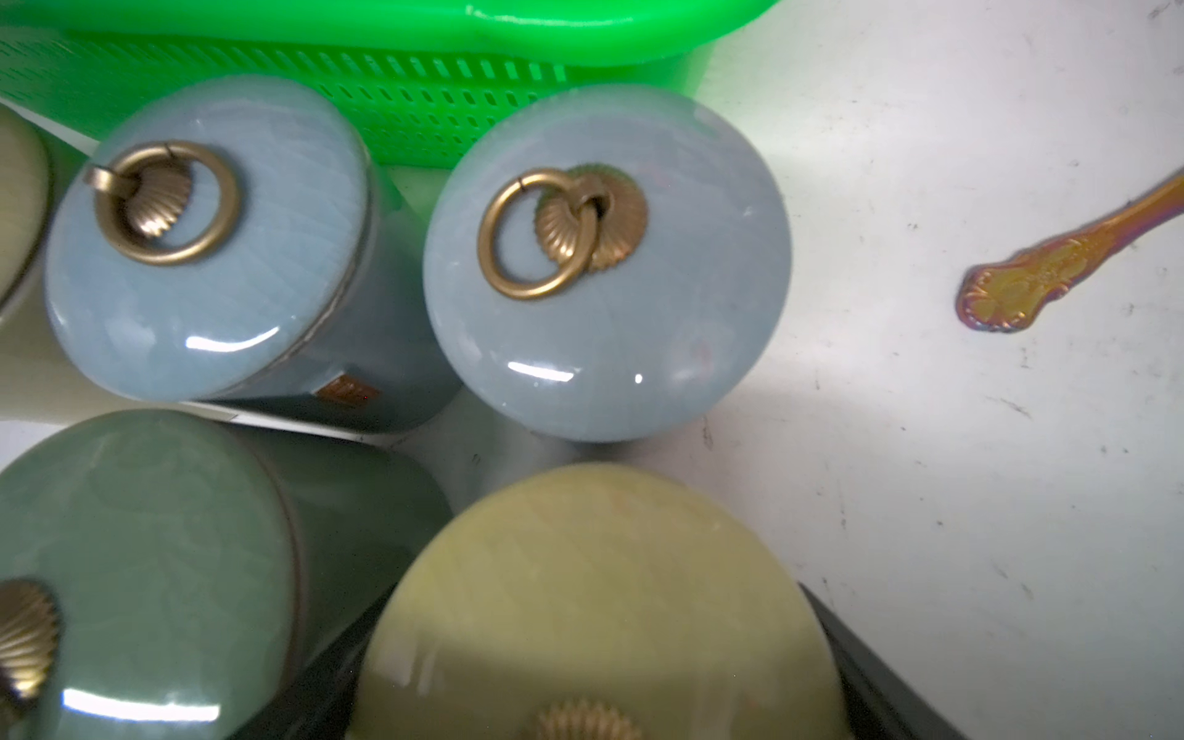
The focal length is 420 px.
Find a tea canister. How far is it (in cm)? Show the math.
Location: (602, 576)
Opposite edges: (388, 601), (808, 601)
Size in the image = 808 − 388 = 420 px
True size ≈ 6.8 cm
Distance from the camera = focal length × true size / size in the image = 420 × 6.8 / 420 = 6.8 cm
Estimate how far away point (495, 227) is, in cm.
8.1
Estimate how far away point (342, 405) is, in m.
0.116
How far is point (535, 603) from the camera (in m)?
0.062
